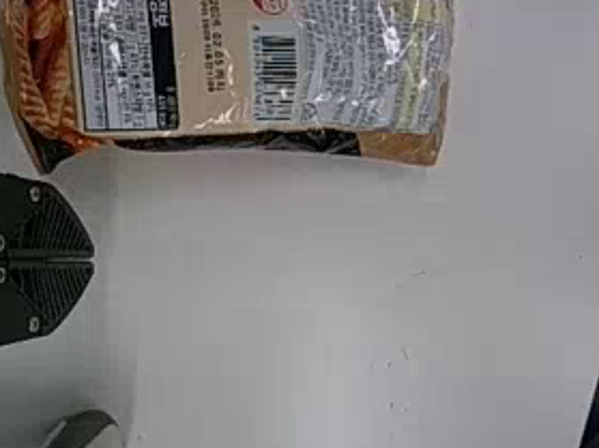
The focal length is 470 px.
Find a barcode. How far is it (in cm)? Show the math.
Position in the image: (275, 54)
Edges: (274, 31), (274, 121)
Apparent size = 121 - 31 = 90 px
Real size ≈ 3.7 cm
Depth = focal length × real size / apparent size = 470 × 3.7 / 90 = 19.3 cm
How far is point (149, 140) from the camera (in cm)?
19.9
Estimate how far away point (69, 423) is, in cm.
21.6
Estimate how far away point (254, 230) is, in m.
0.241
